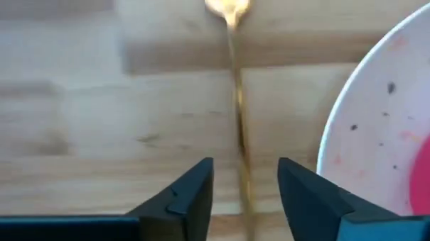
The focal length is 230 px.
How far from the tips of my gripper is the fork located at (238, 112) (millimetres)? 39 millimetres
